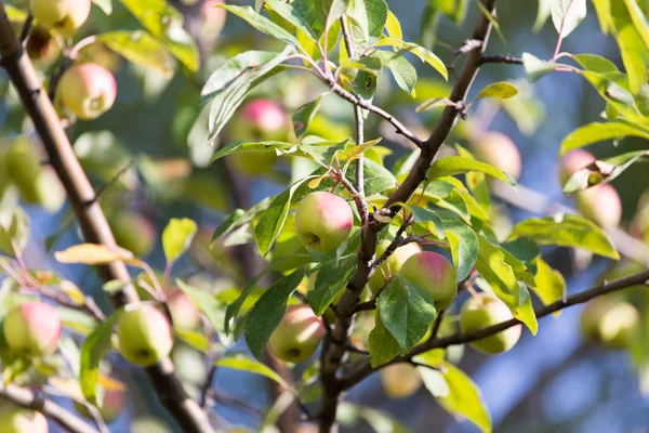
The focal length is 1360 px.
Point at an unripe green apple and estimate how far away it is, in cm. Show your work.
Pixel: (487, 317)
Edge pixels: (469, 298), (508, 349)
Apparent size = sqrt((508 - 469)^2 + (349 - 298)^2) = 64 px
True size: about 4.5 cm
Distance = focal length * true size / apparent size = 1360 * 4.5 / 64 = 95.6 cm
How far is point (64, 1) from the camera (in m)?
1.047
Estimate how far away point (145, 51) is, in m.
1.202
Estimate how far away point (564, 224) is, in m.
0.940
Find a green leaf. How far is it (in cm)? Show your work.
Pixel: (567, 234)
Edge pixels: (516, 224), (614, 247)
Apparent size = sqrt((614 - 516)^2 + (247 - 224)^2) = 101 px
True size: about 7.0 cm
Distance = focal length * true size / apparent size = 1360 * 7.0 / 101 = 94.3 cm
